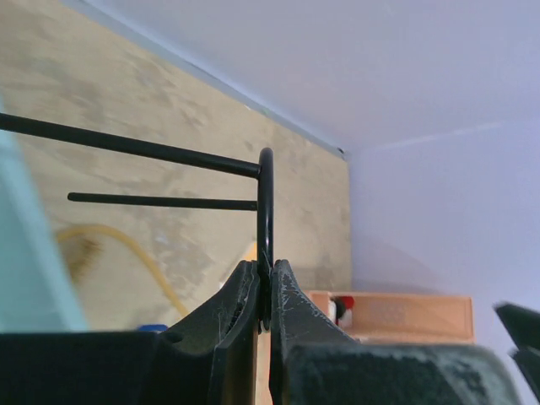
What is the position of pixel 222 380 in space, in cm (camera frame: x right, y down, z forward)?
(-0.7, 2.4, 5.0)

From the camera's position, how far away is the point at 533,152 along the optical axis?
0.721 metres

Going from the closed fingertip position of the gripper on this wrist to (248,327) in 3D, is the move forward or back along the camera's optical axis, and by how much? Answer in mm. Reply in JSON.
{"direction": "back", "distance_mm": 65}

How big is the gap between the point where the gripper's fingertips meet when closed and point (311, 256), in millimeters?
618

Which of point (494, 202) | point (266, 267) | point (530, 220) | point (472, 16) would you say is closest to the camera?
point (266, 267)

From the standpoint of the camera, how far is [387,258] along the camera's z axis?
87.3 cm

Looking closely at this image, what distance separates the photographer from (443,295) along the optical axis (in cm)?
78.8

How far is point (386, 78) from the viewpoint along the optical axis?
58.8cm

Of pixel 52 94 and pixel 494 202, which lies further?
pixel 494 202

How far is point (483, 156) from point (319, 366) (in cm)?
88.9

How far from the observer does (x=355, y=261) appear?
0.920 metres

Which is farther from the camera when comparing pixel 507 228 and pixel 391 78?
pixel 507 228

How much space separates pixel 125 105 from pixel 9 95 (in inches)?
4.70

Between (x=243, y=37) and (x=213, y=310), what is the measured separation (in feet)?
1.550

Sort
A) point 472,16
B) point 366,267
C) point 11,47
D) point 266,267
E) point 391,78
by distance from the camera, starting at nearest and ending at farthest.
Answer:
point 266,267
point 11,47
point 472,16
point 391,78
point 366,267

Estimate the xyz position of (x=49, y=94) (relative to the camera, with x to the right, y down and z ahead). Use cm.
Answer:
(-22.2, -10.8, 37.3)

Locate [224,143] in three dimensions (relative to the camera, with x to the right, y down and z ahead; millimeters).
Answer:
(-71, -93, 575)

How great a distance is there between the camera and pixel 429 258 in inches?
32.02

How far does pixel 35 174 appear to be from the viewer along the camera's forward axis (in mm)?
355

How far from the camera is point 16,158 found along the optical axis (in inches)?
9.18

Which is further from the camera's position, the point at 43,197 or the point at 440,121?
the point at 440,121

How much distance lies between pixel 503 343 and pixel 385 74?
0.577 metres

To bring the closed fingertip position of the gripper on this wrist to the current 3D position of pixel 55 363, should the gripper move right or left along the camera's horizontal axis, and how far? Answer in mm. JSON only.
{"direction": "left", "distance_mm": 18}

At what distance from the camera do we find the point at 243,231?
0.590 m

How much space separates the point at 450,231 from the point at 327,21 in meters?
0.560

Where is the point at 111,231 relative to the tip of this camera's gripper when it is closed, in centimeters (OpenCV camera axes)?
(-17.5, 0.6, 26.3)

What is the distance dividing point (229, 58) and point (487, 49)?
37.4cm
